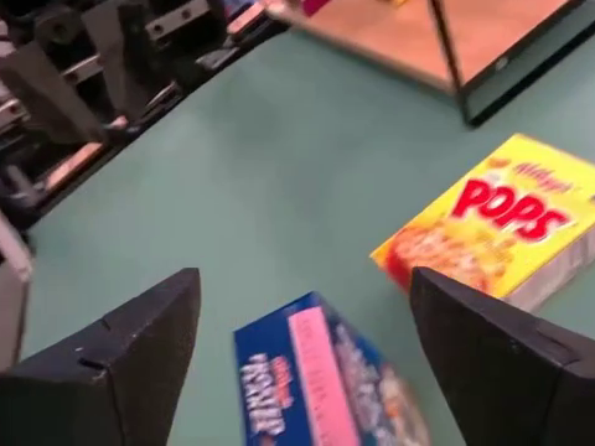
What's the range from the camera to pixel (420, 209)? Roughly 31.6 centimetres
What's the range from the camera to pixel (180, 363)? Roughly 8.9 centimetres
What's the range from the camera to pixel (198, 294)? Roughly 10.4 centimetres
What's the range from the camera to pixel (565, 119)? Roughly 29.9 centimetres
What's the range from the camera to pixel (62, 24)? Roughly 22.5 centimetres
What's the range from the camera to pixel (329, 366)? Roughly 14.3 centimetres
